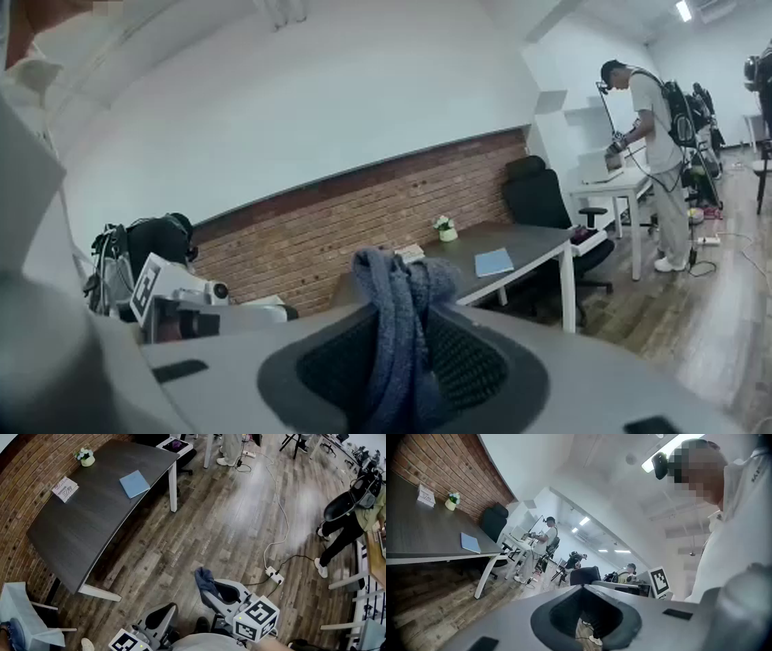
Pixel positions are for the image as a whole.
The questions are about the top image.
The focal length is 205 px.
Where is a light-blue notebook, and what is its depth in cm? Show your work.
Location: (495, 263)
Endpoints: (475, 267), (510, 258)
Apparent span = √((510 − 475)² + (267 − 258)²) = 36 px
Real span ≈ 15.2 cm
Distance from the camera = focal length × real span ÷ apparent span = 205 × 15.2 ÷ 36 = 86.6 cm
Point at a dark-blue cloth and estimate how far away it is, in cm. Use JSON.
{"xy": [395, 351], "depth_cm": 9.4}
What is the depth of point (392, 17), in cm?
136.8
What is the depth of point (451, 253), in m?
1.147
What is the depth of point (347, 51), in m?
1.294
